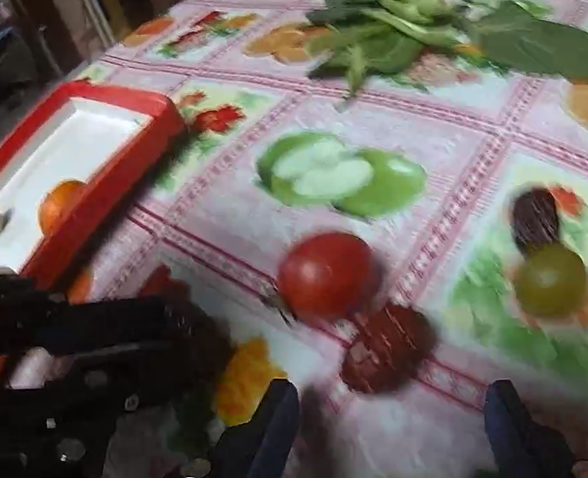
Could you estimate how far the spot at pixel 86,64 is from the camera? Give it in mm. 3066
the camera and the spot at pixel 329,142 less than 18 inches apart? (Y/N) Y
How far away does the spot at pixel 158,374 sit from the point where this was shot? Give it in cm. 11.9
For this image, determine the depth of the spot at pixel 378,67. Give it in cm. 23.2
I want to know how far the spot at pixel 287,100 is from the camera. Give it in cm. 24.4
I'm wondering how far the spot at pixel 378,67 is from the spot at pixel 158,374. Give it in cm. 20.3
